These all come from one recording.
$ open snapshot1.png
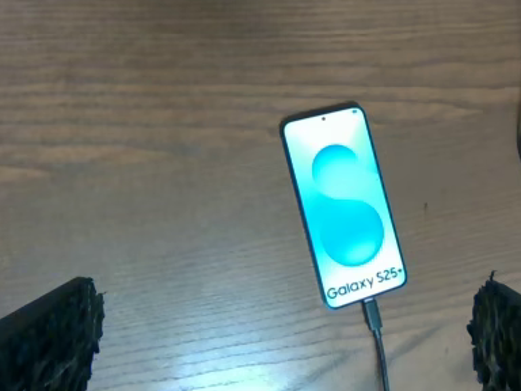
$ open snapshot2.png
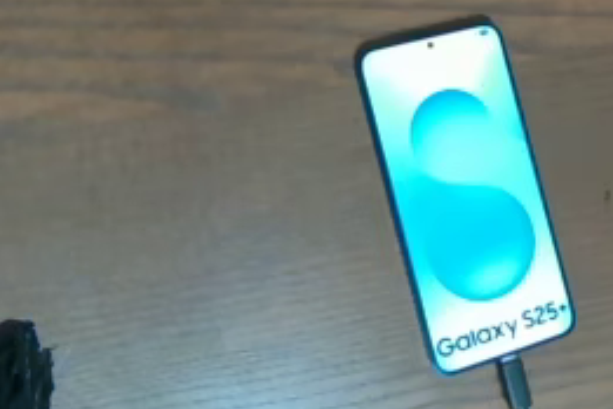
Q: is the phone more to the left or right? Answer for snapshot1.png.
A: Right.
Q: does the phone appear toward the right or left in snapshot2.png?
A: Right.
